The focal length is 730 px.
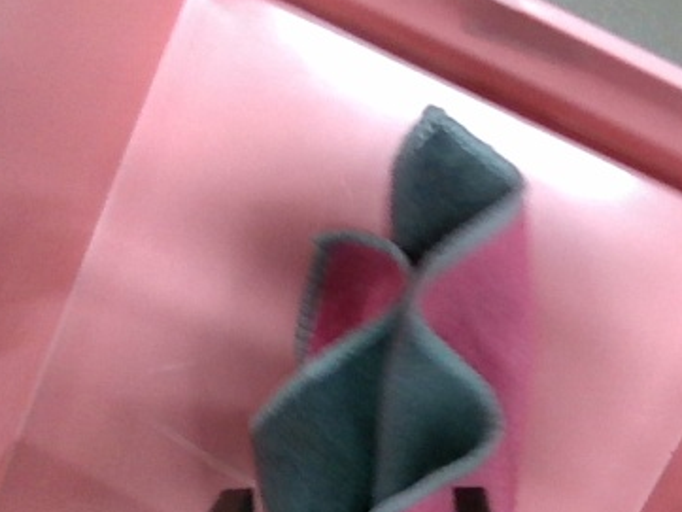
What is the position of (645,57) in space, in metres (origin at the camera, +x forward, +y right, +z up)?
(0.139, 0.060, 0.039)

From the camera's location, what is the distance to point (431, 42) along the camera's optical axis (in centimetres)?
20.8

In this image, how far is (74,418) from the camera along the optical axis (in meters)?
0.27

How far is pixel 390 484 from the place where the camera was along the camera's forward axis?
0.20m

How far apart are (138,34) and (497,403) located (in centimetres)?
15.1

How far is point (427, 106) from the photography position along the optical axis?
24.0 cm

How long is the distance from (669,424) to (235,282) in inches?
6.36

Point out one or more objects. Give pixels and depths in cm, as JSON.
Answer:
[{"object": "bin floor", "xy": [174, 369], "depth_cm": 26.4}, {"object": "cloth", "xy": [382, 405], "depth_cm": 20.4}]

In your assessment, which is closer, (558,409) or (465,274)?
(465,274)

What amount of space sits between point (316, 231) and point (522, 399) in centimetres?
8.9

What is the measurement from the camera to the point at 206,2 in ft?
0.79

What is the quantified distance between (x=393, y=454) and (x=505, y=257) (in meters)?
0.06

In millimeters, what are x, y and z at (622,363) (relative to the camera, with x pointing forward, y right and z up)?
(250, 99, -38)

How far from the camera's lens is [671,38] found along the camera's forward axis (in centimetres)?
23.2

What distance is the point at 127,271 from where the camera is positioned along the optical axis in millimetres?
259

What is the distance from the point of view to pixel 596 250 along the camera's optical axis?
24.4 cm

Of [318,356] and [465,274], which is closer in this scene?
[465,274]

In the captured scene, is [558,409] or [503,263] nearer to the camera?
[503,263]
